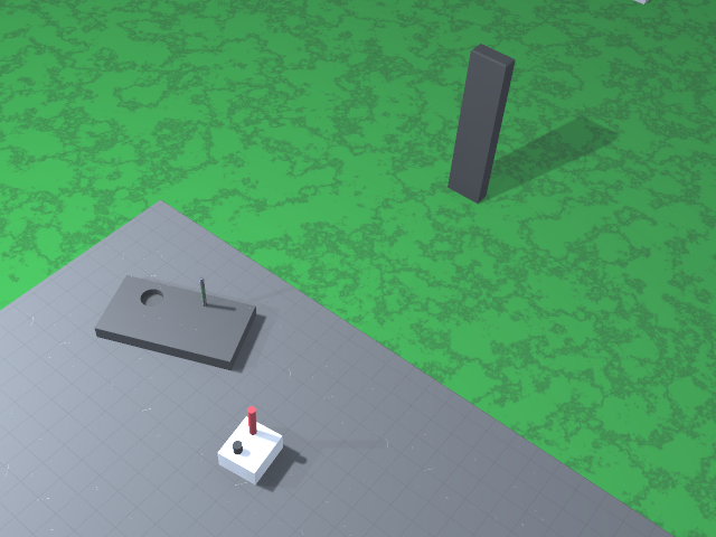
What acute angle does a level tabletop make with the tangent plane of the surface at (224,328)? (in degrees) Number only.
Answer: 0
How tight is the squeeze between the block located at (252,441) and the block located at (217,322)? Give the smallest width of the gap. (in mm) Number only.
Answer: 94
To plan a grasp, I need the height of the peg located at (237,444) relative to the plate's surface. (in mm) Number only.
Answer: 13
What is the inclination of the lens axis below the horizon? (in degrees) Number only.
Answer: 47
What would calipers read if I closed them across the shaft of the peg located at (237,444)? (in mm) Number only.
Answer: 12
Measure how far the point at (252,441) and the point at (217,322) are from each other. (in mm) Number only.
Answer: 202
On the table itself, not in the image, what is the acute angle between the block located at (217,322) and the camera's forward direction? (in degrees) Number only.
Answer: 78
